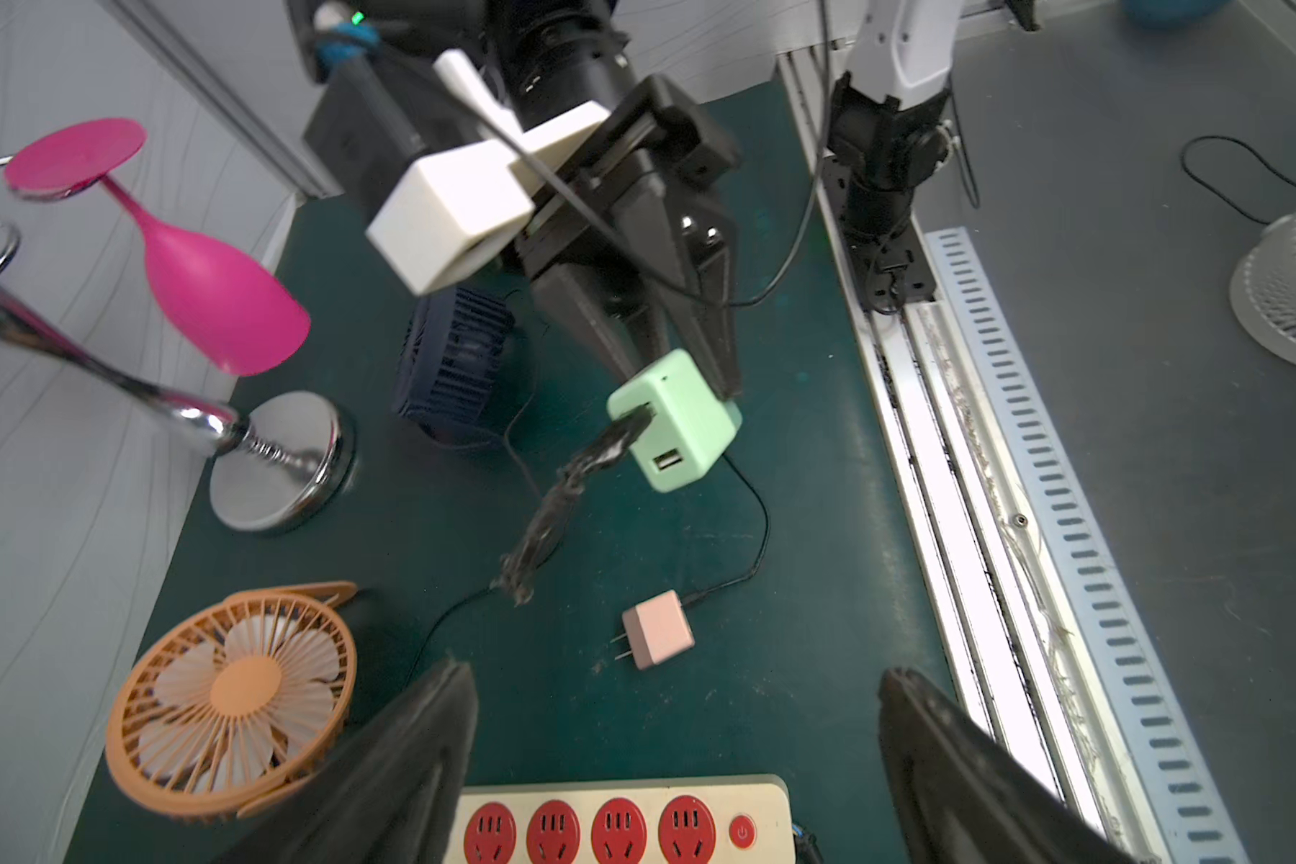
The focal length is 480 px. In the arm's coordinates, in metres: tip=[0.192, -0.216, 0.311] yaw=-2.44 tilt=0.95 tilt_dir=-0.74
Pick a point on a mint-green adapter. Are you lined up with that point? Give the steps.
Mint-green adapter: at (678, 423)
Where the gripper would land if lowered straight down: (751, 684)
Error right in the image ≈ -0.006 m
Error up in the image ≈ 0.075 m
Image right, in the arm's axes = (cos(yaw), sin(yaw)) = (cos(-2.44), sin(-2.44)) = (-0.764, -0.645)
Image up, in the arm's axes = (-sin(yaw), cos(yaw)) = (0.645, -0.764)
Move = error right × image right + error up × image up = -0.006 × (-0.764, -0.645) + 0.075 × (0.645, -0.764) = (0.053, -0.053) m
Goal = tip + move = (0.192, -0.216) + (0.053, -0.053) = (0.245, -0.269) m
Length of the move = √(0.053² + (-0.053)²) = 0.075 m
Lined up (within 0.02 m)? 0.075 ≥ 0.02, so no
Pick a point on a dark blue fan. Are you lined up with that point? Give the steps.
Dark blue fan: at (457, 359)
Where the gripper would land if lowered straight down: (751, 684)
Error right in the image ≈ -0.220 m
Error up in the image ≈ 0.226 m
Image right, in the arm's axes = (cos(yaw), sin(yaw)) = (cos(-2.44), sin(-2.44)) = (-0.764, -0.645)
Image up, in the arm's axes = (-sin(yaw), cos(yaw)) = (0.645, -0.764)
Move = error right × image right + error up × image up = -0.220 × (-0.764, -0.645) + 0.226 × (0.645, -0.764) = (0.314, -0.031) m
Goal = tip + move = (0.192, -0.216) + (0.314, -0.031) = (0.506, -0.247) m
Length of the move = √(0.314² + (-0.031)²) = 0.316 m
Lined up (within 0.02 m)? 0.316 ≥ 0.02, so no
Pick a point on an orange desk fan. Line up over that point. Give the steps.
Orange desk fan: at (232, 704)
Where the gripper would land if lowered straight down: (751, 684)
Error right in the image ≈ -0.330 m
Error up in the image ≈ -0.009 m
Image right, in the arm's axes = (cos(yaw), sin(yaw)) = (cos(-2.44), sin(-2.44)) = (-0.764, -0.645)
Image up, in the arm's axes = (-sin(yaw), cos(yaw)) = (0.645, -0.764)
Move = error right × image right + error up × image up = -0.330 × (-0.764, -0.645) + (-0.009) × (0.645, -0.764) = (0.246, 0.220) m
Goal = tip + move = (0.192, -0.216) + (0.246, 0.220) = (0.438, 0.004) m
Length of the move = √(0.246² + 0.220²) = 0.330 m
Lined up already (within 0.02 m)? 0.330 ≥ 0.02, so no
